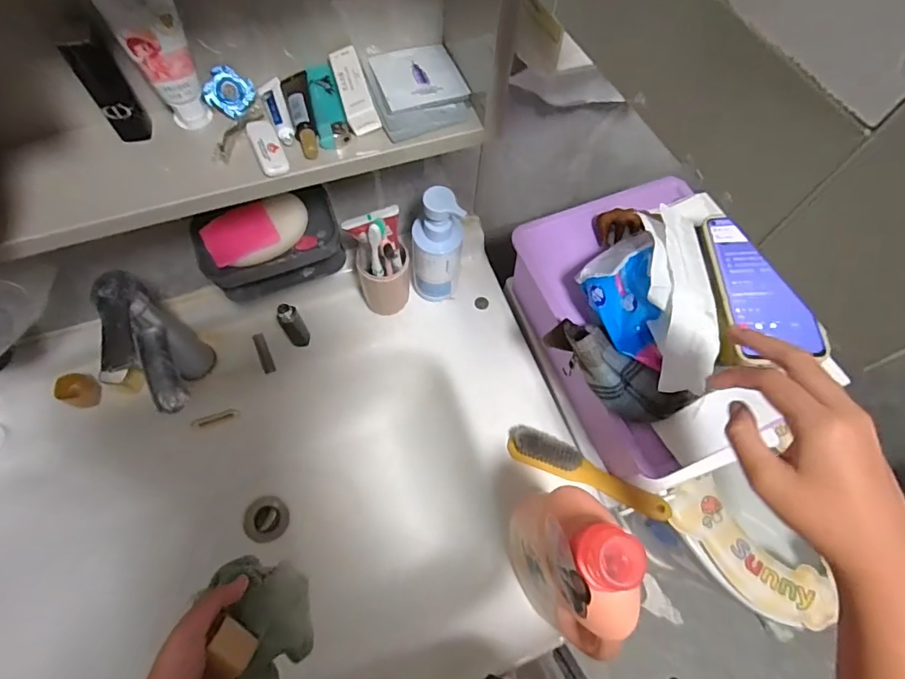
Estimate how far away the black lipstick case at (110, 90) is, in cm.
33.3
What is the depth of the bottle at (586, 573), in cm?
42.6
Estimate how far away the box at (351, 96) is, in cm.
37.4
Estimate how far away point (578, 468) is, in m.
0.545
